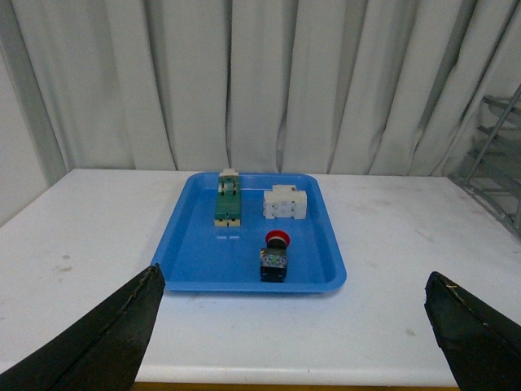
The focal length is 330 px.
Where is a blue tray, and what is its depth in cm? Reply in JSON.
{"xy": [203, 257], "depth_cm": 49.8}
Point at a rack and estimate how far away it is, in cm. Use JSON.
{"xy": [489, 175], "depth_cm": 64.1}
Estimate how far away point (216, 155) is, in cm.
71.9
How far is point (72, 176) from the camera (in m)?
0.720
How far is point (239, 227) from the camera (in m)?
0.564
